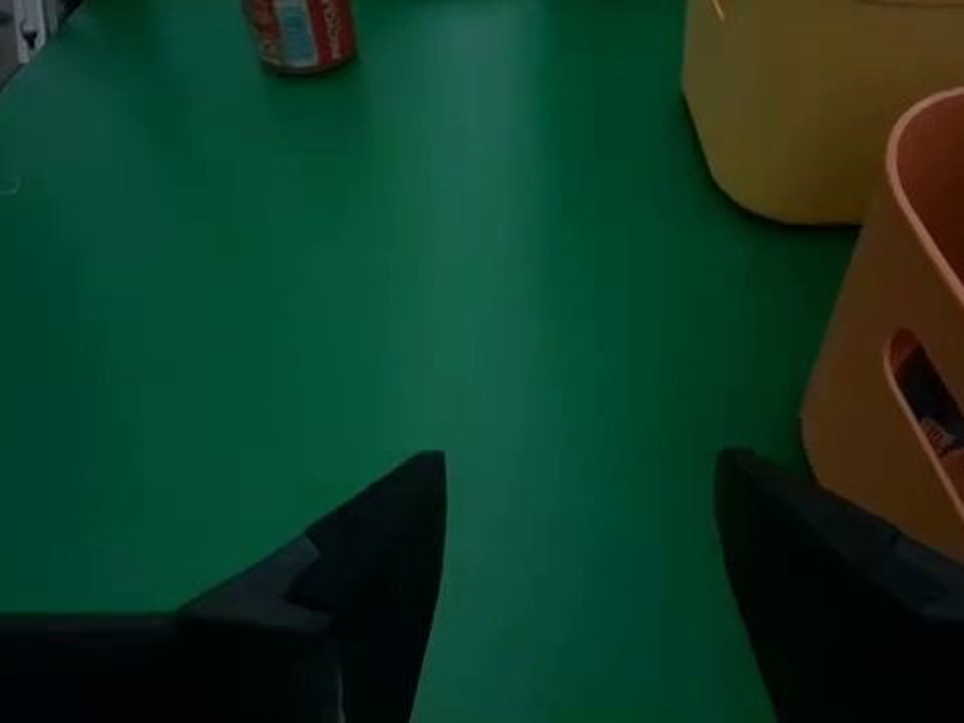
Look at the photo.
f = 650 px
how much sideways and how much vertical for the gripper to target the red can at (304, 37)
Report lengths in millimetres. Reply in plain English. To point right at the red can at (304, 37), I need to shift 131 mm to the left and 103 mm up.
From the camera, how far is the red can at (304, 37)? Report lengths in millimetres. Reply in plain English. From the viewpoint of this photo, the red can at (304, 37) is 382 mm away.
